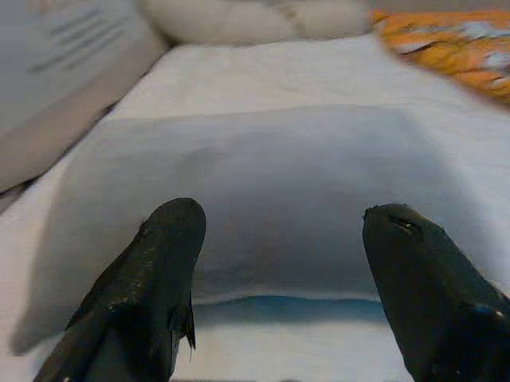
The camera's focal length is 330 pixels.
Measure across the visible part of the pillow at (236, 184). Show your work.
Real span ≈ 17.1 cm
Edge pixels: (226, 115), (253, 294)
Span in pixels = sqrt((253 - 226)^2 + (294 - 115)^2) = 181 px
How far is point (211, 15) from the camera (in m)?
0.988
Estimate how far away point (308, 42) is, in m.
0.999
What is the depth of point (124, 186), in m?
0.267
